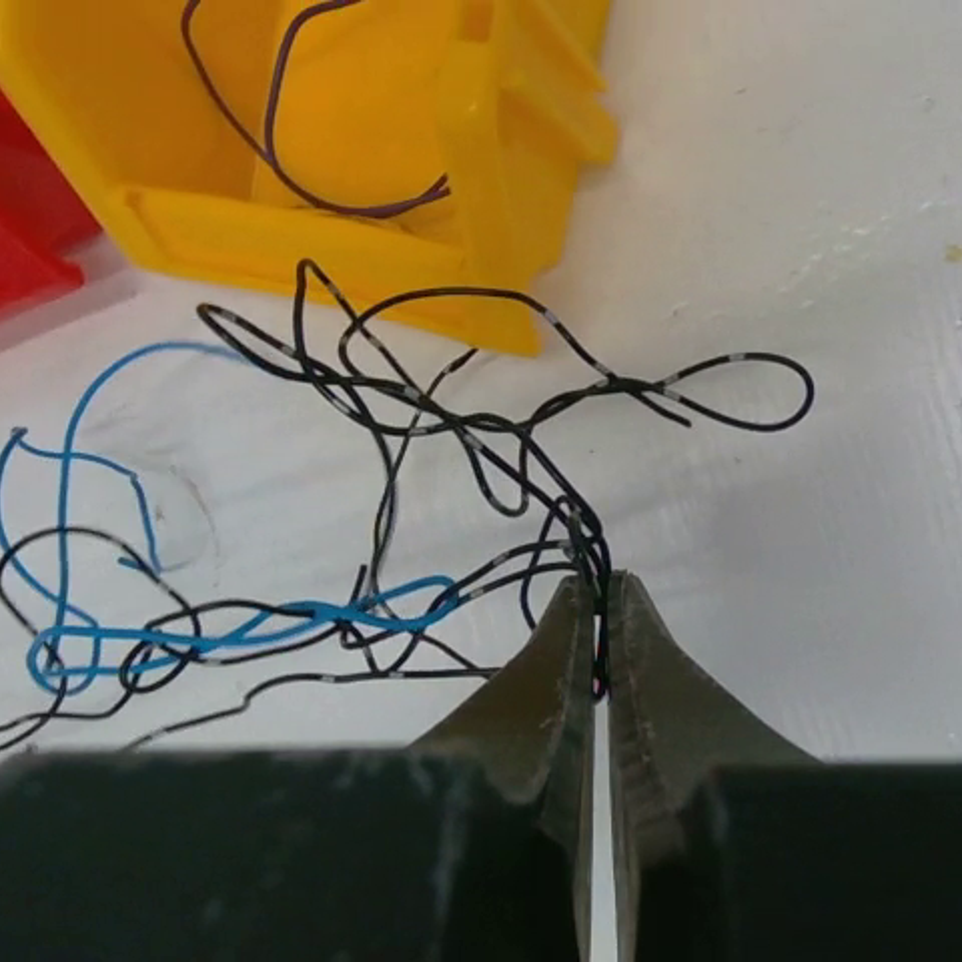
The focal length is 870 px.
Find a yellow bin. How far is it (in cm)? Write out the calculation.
Position in the image: (261, 223)
Edge pixels: (49, 152), (614, 152)
Size in pixels = 614 - 49 = 565 px
Physical size ≈ 13.3 cm
Distance from the camera = focal length × physical size / size in pixels = 870 × 13.3 / 565 = 20.5 cm
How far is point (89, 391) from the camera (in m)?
0.280
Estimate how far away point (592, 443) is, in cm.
23.2
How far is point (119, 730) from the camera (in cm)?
28.6
